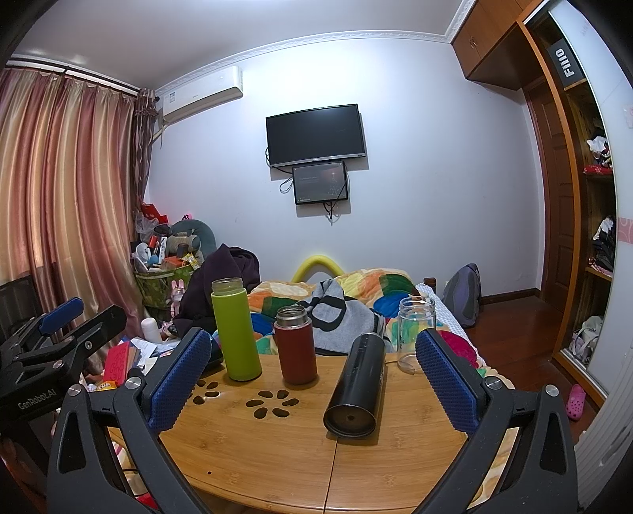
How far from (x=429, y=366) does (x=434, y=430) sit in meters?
0.232

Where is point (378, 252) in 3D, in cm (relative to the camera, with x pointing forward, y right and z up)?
(186.3, 53.0, 7.5)

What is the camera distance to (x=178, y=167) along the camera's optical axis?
196.8 cm

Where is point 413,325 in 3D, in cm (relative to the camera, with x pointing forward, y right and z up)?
(35.6, 16.2, -10.0)

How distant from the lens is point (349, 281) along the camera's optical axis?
1177 mm

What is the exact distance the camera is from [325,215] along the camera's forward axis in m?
1.869

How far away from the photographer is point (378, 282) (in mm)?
1035

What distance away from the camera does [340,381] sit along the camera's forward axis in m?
0.294

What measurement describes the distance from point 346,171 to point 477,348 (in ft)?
5.141

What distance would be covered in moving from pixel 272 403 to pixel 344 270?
1648mm

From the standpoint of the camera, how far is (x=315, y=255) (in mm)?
1949

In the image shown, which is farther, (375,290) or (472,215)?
(472,215)

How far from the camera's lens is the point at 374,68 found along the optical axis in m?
1.520

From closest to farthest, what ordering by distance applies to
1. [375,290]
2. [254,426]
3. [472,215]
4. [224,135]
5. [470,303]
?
[254,426] → [375,290] → [470,303] → [472,215] → [224,135]

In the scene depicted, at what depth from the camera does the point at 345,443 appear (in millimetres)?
236

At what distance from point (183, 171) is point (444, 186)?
2286 mm

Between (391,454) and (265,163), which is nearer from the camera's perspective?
(391,454)
